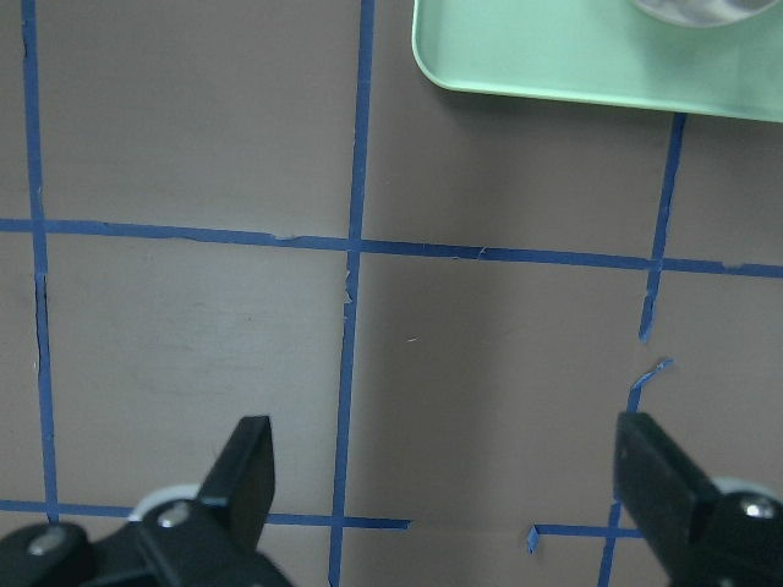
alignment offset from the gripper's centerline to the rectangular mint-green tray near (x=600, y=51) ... Right by 12.6 centimeters, then up by 15.6 centimeters
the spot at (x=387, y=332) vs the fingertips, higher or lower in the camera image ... Higher
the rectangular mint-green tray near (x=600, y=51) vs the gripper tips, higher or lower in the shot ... Higher
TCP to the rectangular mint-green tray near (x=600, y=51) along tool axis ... 29.7 centimeters
